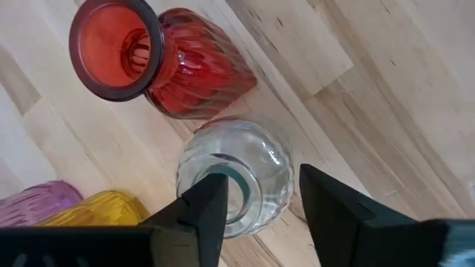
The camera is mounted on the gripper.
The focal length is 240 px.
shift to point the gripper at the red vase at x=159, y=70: left 0.040 meters and up 0.047 meters
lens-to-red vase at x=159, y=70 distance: 0.086 meters
